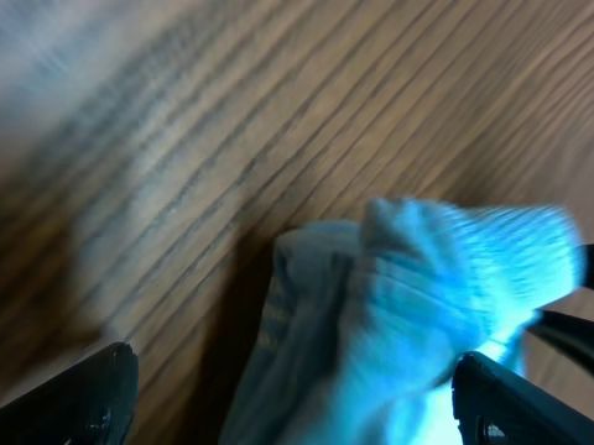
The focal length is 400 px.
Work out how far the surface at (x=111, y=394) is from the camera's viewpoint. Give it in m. Depth: 0.082 m.
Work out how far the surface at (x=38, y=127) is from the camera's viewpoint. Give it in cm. Somewhere near 9.2 cm.
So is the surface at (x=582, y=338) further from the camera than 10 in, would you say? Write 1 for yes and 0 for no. 0
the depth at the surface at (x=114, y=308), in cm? The depth is 10.6 cm.
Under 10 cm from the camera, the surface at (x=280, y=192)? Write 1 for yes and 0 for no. 0
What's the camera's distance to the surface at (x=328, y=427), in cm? About 8.8 cm.
